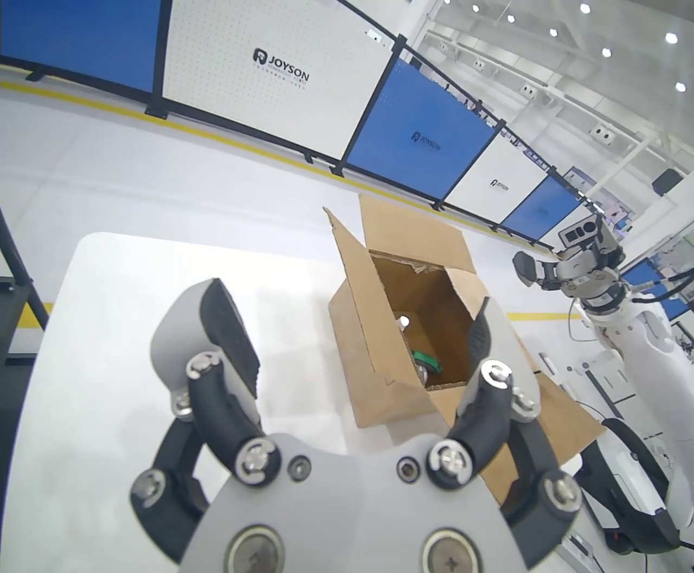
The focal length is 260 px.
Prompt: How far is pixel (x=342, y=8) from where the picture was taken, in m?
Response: About 1.65 m.

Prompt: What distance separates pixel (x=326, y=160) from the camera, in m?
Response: Pixel (x=326, y=160) sits about 2.51 m away.

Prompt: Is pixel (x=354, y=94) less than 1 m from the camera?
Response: Nope

